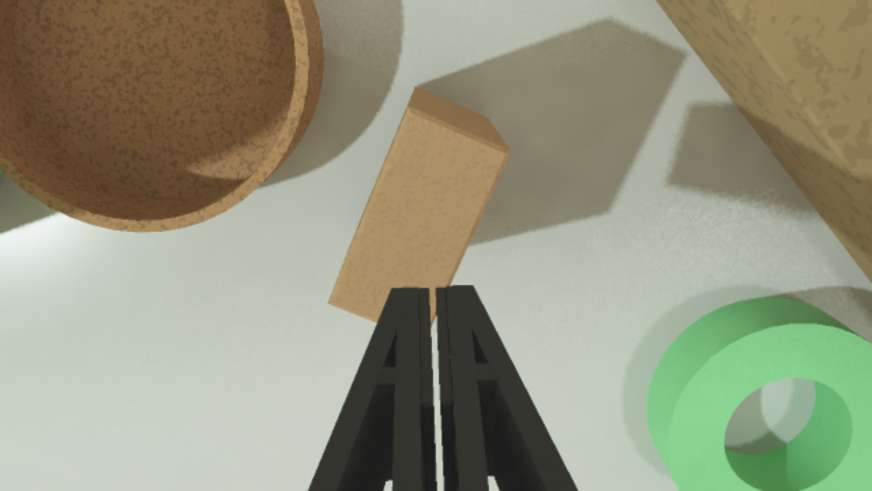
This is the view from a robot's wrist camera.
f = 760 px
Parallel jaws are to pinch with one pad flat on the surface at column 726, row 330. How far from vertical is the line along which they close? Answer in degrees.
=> Approximately 90 deg
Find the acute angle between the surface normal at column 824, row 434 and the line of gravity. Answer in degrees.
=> Approximately 90 deg
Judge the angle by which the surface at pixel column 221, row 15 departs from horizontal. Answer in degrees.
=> Approximately 0 deg
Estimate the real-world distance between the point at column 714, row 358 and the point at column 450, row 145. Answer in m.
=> Approximately 0.095m
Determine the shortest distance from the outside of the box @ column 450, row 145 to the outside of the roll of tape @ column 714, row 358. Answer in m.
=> Approximately 0.069m
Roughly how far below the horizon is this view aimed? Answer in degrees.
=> Approximately 75 deg
